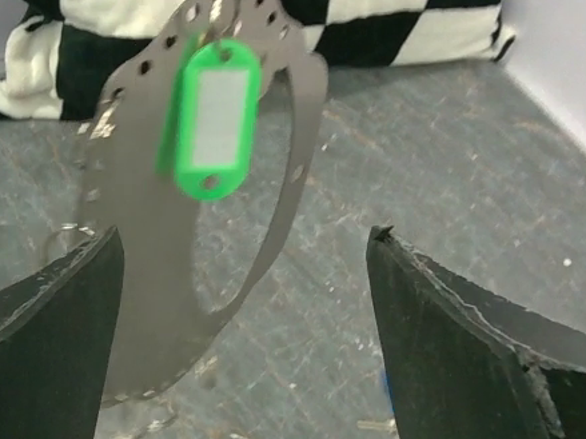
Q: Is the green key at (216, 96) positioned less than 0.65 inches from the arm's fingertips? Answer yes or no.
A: No.
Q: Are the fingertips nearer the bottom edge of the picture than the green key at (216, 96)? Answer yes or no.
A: Yes.
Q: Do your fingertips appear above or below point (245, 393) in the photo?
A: Above.
